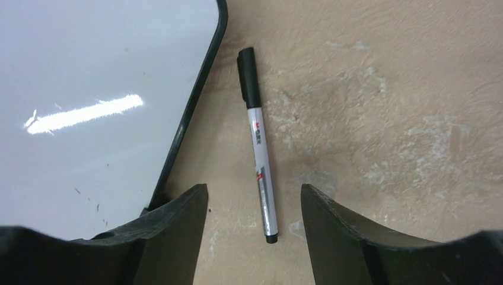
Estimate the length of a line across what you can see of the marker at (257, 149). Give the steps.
Actual size ≈ 14.0 cm
Endpoints: (244, 48), (270, 243)
Size in the image = √((270 − 244)² + (243 − 48)²) = 197 px
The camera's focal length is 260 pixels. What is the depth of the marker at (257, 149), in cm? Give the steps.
Depth = focal length × actual size ÷ size in the image = 260 × 14.0 ÷ 197 = 18.5 cm
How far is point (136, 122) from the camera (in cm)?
16.4
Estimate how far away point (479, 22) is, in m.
0.15
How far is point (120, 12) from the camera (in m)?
0.14
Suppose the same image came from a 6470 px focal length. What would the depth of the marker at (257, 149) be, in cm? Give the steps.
Depth = focal length × actual size ÷ size in the image = 6470 × 14.0 ÷ 197 = 459.8 cm
